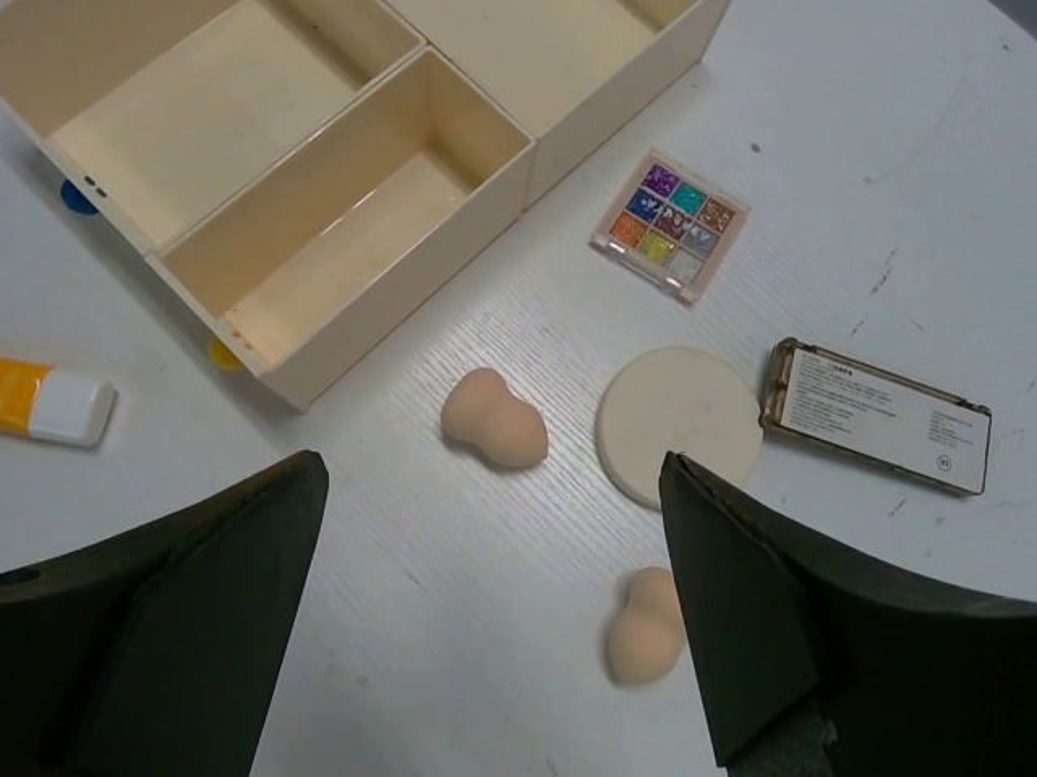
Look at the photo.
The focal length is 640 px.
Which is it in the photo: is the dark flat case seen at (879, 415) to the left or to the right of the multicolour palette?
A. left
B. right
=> B. right
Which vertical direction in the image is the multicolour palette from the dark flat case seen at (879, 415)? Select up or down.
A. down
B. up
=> B. up
